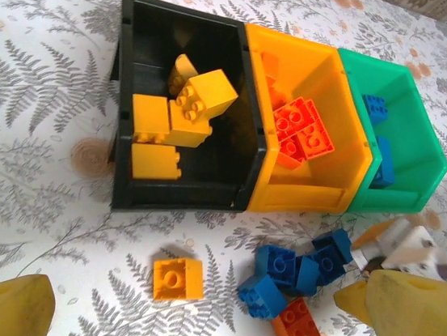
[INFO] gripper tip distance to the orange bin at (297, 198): 22.8 centimetres
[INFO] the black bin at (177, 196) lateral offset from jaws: 2.4 centimetres left
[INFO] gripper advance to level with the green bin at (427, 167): 26.2 centimetres
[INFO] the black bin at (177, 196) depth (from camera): 26.0 centimetres
